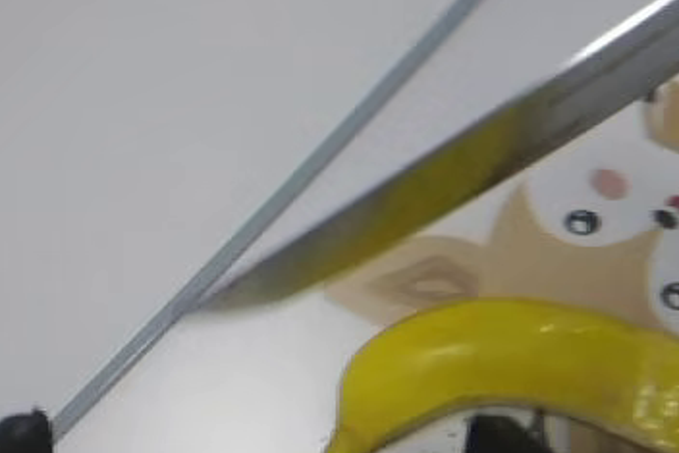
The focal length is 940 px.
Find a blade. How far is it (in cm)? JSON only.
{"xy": [541, 110], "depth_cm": 35.2}
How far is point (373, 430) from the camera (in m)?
0.316
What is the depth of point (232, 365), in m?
0.358
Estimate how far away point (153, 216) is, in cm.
38.7
